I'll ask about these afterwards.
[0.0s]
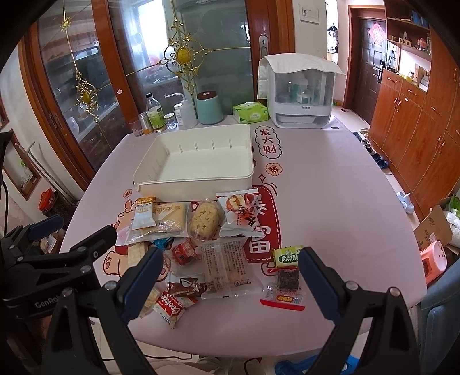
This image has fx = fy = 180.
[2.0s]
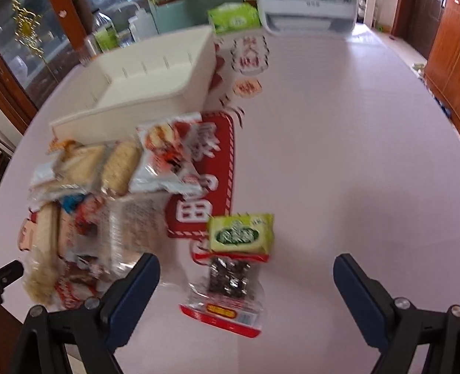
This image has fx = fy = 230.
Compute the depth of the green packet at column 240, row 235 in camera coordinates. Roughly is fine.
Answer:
9 in
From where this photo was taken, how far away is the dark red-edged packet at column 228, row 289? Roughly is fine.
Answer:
8 in
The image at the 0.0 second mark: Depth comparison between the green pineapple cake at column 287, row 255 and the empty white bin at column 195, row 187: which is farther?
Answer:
the empty white bin
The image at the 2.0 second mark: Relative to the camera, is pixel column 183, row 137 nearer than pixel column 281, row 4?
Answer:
yes
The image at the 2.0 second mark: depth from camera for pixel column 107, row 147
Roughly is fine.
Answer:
14 in
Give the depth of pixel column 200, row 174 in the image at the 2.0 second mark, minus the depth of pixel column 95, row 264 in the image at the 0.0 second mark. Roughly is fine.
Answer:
-2 in
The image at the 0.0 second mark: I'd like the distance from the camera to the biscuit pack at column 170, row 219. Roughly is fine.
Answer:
14 in
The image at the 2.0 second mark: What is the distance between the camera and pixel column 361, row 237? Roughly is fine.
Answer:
9 in
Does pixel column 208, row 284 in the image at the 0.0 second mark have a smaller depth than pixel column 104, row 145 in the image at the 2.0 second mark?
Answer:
yes
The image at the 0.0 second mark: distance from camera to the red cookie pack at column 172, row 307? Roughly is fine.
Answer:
11 in
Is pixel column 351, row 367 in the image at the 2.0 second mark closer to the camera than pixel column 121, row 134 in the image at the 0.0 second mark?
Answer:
yes
